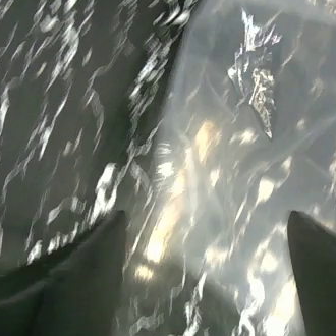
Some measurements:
How far to the side of the end effector does the bag at (288,120) lie? Use a full sentence.
In the left-right direction, the bag at (288,120) is displaced from the claw by 6.7 cm right.
What's the forward offset of the bag at (288,120) from the fingertips along the tool axis? Use a full sentence.
The bag at (288,120) lies ahead of the gripper tips, along the gripper axis, by 16.2 cm.
